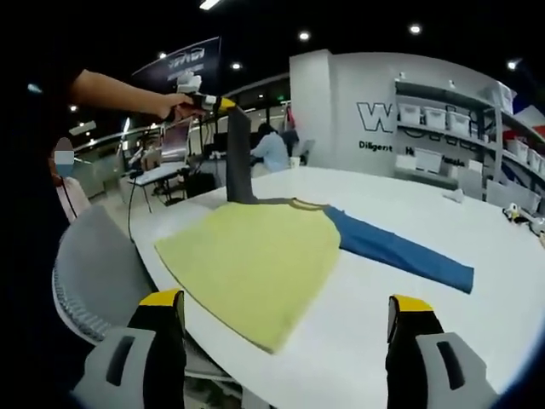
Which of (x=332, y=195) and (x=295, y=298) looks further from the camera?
(x=332, y=195)

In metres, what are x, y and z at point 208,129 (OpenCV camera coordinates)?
(-2.372, -2.676, 4.962)

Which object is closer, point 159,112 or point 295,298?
point 295,298

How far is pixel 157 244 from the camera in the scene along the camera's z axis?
1.173ft

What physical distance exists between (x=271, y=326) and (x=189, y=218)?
1.418ft

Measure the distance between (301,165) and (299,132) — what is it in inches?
31.18

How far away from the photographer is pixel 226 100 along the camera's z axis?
0.42 m

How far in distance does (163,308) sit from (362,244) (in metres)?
0.35

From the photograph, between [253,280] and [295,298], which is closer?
[295,298]

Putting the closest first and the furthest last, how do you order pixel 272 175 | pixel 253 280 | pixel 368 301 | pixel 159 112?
pixel 368 301 → pixel 253 280 → pixel 159 112 → pixel 272 175

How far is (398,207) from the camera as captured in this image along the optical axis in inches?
20.82

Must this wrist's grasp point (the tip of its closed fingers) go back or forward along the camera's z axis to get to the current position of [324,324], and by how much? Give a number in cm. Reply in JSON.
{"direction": "forward", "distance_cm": 6.1}

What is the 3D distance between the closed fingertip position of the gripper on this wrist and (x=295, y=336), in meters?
0.10

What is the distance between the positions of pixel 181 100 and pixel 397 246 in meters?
0.63

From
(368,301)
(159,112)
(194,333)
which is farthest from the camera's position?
(159,112)

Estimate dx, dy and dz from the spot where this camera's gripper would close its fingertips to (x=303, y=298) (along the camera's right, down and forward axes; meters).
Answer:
(0.018, 0.064, 0.103)

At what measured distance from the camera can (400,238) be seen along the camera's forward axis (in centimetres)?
34.7

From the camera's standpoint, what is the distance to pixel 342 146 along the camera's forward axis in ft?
8.54

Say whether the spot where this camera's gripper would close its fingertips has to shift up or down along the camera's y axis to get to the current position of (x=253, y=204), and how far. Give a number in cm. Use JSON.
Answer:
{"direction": "up", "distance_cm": 8.4}

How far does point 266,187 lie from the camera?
0.81 m

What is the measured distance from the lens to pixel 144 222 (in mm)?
485

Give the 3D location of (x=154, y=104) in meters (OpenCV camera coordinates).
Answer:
(-0.319, -0.271, 0.302)

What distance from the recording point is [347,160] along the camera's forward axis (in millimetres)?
2646

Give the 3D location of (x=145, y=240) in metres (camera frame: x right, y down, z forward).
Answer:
(-0.370, 0.075, 0.379)

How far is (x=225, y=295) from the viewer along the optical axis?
237 millimetres

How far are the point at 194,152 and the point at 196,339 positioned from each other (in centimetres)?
640.6

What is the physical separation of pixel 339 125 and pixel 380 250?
8.925 ft
